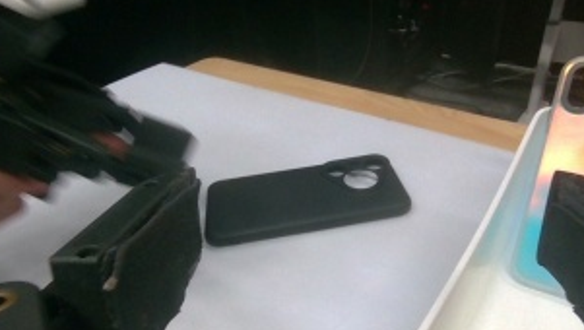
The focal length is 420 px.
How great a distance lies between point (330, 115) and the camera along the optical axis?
1.581ft

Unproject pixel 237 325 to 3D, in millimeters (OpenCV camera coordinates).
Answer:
(-33, 100, 264)

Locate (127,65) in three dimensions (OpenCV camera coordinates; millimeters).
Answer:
(-497, -303, 1322)

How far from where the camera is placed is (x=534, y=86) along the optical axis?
1.531 meters

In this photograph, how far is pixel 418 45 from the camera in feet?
6.282

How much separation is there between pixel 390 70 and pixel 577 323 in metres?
1.598

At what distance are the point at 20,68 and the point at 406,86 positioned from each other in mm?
1842

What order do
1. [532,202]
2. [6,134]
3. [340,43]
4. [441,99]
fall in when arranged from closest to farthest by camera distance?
[6,134]
[532,202]
[340,43]
[441,99]

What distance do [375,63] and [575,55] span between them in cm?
70.8

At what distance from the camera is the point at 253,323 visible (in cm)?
26.4

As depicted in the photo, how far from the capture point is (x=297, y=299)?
27.4cm

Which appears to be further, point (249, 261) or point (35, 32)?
point (249, 261)

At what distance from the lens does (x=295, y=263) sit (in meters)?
0.301

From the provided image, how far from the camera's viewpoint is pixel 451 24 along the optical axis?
1.919 meters

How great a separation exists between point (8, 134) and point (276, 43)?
4.970ft

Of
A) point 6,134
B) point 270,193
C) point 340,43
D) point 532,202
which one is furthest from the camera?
point 340,43

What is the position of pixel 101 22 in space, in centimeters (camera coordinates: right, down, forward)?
(-52.6, -39.7, 121.8)

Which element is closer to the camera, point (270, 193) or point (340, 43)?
point (270, 193)

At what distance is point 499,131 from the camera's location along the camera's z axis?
0.454m

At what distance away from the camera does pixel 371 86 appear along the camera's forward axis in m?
1.665

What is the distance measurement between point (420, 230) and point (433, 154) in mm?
110

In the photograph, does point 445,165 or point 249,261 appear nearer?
point 249,261

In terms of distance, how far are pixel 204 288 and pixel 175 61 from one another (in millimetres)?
1314
